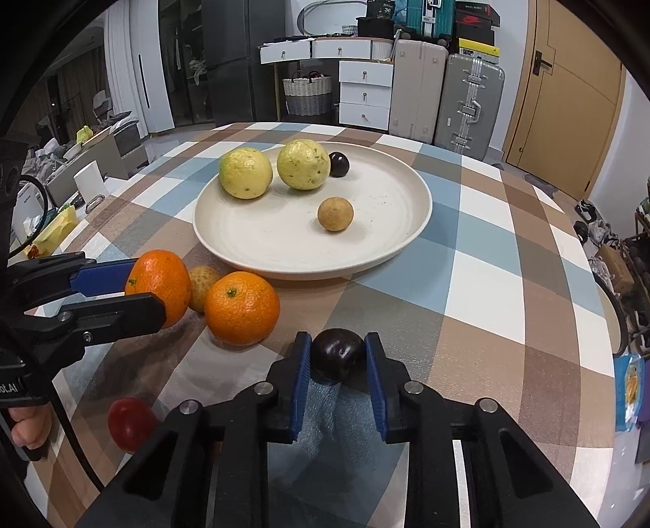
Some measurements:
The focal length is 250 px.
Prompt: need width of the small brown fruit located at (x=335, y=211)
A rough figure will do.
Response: 0.03 m

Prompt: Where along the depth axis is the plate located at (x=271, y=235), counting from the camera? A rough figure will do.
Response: 0.20 m

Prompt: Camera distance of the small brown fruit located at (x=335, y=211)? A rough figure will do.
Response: 0.18 m

